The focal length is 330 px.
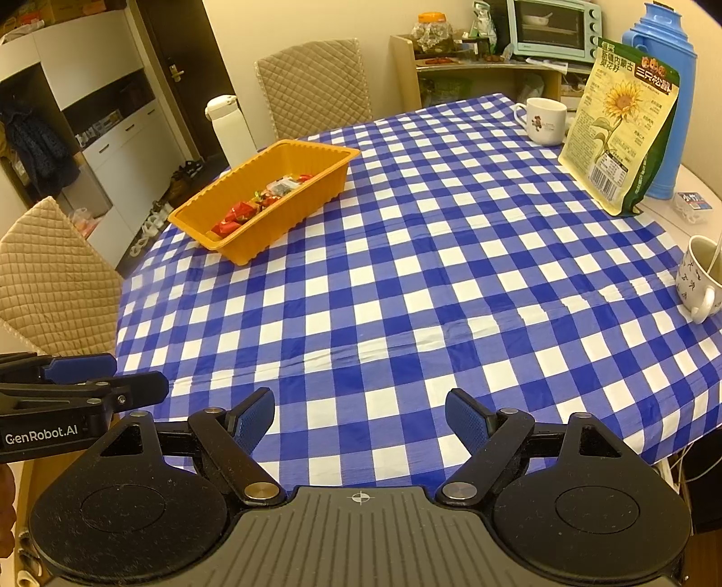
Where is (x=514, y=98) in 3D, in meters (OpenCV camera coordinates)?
(0.741, -1.025, 1.254)

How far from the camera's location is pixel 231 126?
0.58m

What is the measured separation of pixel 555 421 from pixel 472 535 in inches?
10.04

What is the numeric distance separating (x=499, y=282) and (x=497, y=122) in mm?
507

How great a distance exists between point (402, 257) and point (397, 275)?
3.0 cm

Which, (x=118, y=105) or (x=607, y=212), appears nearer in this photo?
(x=607, y=212)

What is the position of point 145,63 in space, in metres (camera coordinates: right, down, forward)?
(-1.940, -2.256, 1.954)

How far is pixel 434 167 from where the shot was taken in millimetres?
529

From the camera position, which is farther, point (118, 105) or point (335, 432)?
point (118, 105)

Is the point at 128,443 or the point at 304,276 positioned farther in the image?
the point at 304,276

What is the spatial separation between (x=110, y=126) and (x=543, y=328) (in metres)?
3.07

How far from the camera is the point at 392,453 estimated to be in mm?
261

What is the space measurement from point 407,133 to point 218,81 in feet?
9.28

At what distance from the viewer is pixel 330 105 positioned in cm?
121.1

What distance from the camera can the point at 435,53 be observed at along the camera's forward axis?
101.8 centimetres

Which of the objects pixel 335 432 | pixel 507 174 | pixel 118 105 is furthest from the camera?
pixel 118 105

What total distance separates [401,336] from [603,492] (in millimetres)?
278

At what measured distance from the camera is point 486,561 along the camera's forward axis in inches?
1.51

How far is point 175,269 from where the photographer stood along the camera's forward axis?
482mm

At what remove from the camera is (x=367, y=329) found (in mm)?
343

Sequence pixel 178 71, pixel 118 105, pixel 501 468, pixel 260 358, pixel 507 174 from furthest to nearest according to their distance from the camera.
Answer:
1. pixel 178 71
2. pixel 118 105
3. pixel 507 174
4. pixel 260 358
5. pixel 501 468

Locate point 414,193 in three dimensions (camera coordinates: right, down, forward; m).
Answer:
(0.083, -0.179, 0.483)

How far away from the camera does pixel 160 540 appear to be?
0.125 feet
